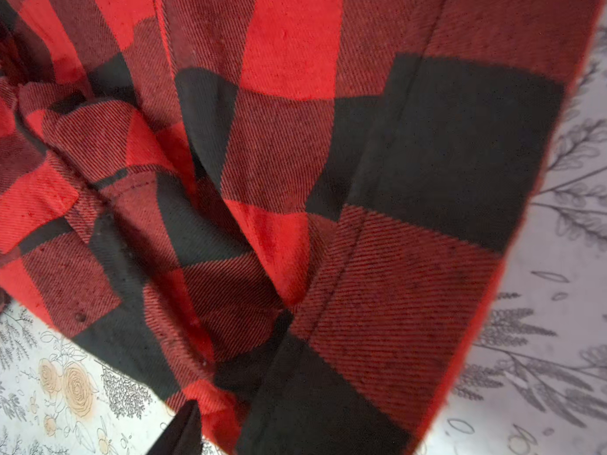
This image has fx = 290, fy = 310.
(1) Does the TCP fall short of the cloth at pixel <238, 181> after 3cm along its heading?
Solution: Yep.
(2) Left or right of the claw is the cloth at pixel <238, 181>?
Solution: left
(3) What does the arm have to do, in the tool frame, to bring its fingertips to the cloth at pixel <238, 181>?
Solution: 1.3cm left; 6.0cm up; 4.7cm forward.
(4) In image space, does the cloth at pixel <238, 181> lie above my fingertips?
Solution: Yep.
